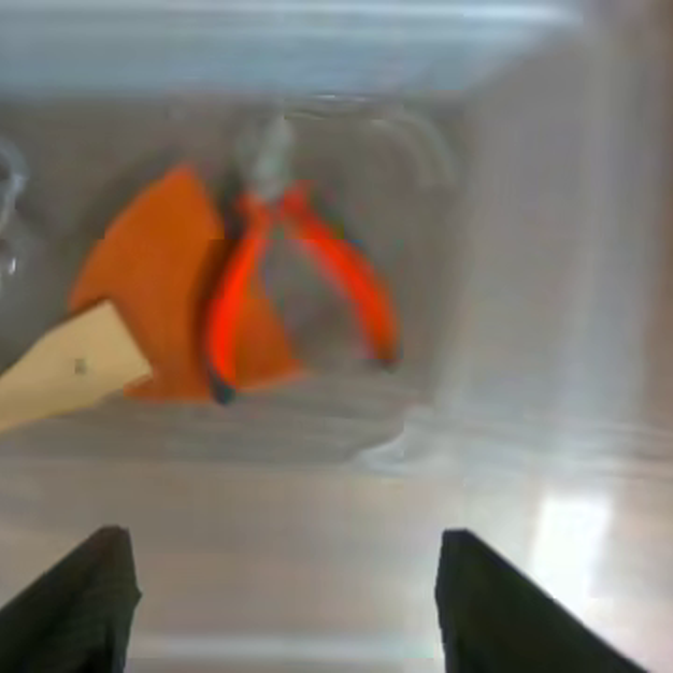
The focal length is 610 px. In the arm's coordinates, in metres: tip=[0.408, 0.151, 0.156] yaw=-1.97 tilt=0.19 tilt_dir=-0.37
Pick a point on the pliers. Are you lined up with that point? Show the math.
Pliers: pixel (277, 202)
Where the gripper would land: (283, 322)
Gap right in the picture ≈ -0.003 m
Gap up in the picture ≈ 0.050 m
Picture right, in the arm's axes = (cos(yaw), sin(yaw)) = (cos(-1.97), sin(-1.97)) = (-0.389, -0.921)
Picture up, in the arm's axes = (-sin(yaw), cos(yaw)) = (0.921, -0.389)
Move = gap right × picture right + gap up × picture up = -0.003 × (-0.389, -0.921) + 0.050 × (0.921, -0.389) = (0.047, -0.017) m
Goal = tip + move = (0.408, 0.151) + (0.047, -0.017) = (0.455, 0.134) m
Distance to move = √(0.047² + (-0.017)²) = 0.050 m
Lined up (within 0.02 m)? 0.050 ≥ 0.02, so no
